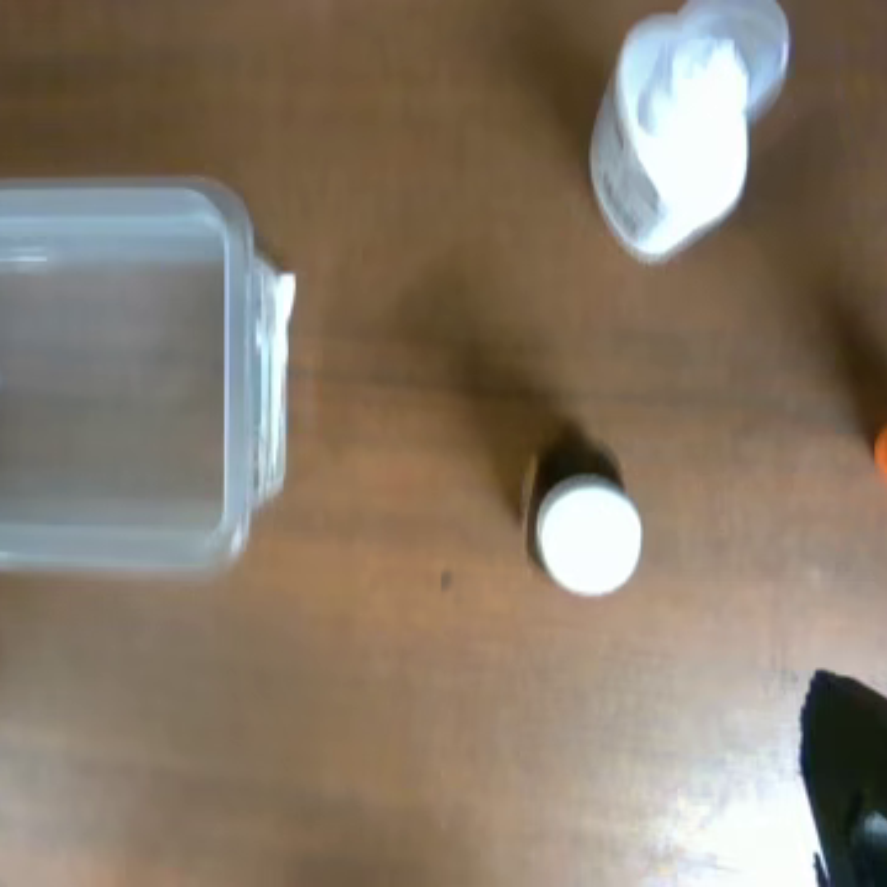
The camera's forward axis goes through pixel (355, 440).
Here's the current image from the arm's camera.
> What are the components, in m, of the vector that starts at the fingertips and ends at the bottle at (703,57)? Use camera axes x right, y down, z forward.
[0.095, -0.139, 0.121]
